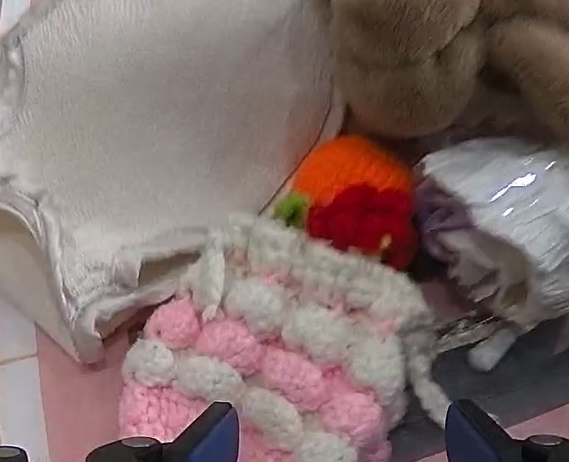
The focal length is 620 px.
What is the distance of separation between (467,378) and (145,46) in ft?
0.519

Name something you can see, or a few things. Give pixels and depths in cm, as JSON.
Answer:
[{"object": "pink knitted pouch", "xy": [257, 378], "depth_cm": 17.8}]

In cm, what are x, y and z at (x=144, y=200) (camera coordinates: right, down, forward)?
(-4.9, -1.1, 21.1)

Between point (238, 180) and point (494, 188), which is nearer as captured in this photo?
point (494, 188)

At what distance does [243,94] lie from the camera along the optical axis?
0.211 metres

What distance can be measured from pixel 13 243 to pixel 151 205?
51mm

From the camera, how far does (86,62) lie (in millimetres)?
206

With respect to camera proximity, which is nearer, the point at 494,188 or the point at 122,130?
the point at 494,188

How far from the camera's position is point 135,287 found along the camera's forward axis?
0.199 m

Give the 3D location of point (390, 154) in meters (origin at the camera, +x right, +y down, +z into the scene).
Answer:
(0.034, -0.025, 0.199)

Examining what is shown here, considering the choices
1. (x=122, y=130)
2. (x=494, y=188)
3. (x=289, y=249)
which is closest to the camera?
(x=494, y=188)

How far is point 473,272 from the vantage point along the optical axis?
182 millimetres

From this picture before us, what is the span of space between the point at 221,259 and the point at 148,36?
83 mm

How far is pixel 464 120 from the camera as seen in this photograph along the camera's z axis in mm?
186

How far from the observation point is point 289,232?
0.616 ft

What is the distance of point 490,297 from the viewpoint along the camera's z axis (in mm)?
183

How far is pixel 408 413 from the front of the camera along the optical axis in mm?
194

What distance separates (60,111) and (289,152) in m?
0.084
